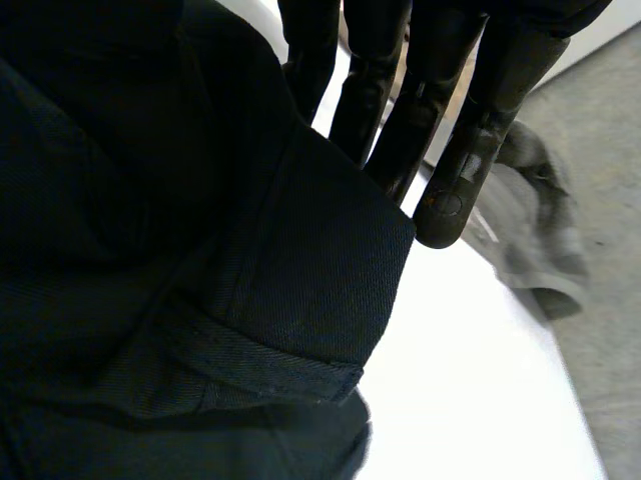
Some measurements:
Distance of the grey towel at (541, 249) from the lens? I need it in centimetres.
51

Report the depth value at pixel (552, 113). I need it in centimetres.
72

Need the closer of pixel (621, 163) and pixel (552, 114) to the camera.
pixel (621, 163)

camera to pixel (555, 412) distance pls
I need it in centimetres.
41

